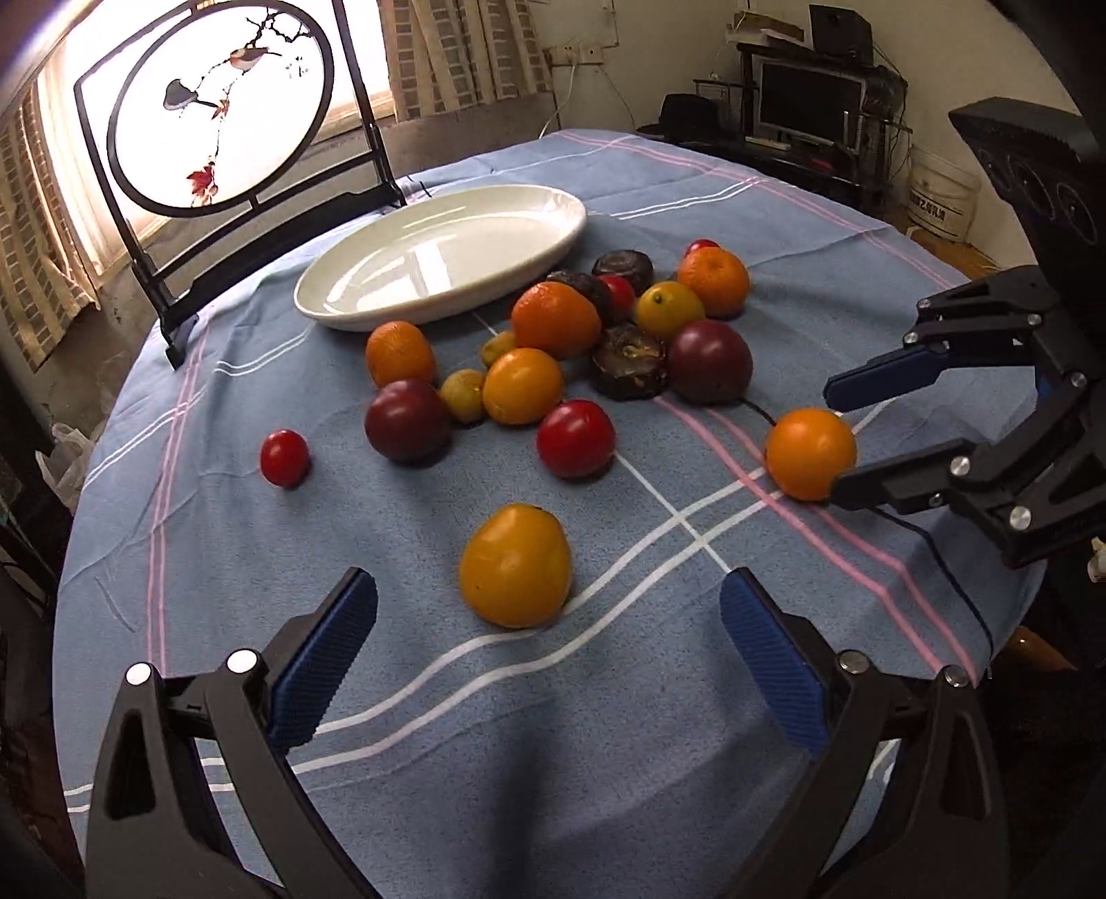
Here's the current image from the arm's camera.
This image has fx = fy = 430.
Pick the farther one: the orange at (399, 353) or the dark plum at (406, 420).
=> the orange
Identify the one closer to the camera: the desk at (415, 727) or the white plate at (346, 315).
=> the desk
which one is more distant the yellow fruit at (516, 564) or the bigger tomato at (576, 438)
=> the bigger tomato
teleop here, will the yellow fruit at (516, 564) fit between the pads at 2.2cm open? Reply YES or NO.
=> NO
Compared to 8cm, is the bigger tomato at (576, 438) wider? Reply YES or NO.
=> NO
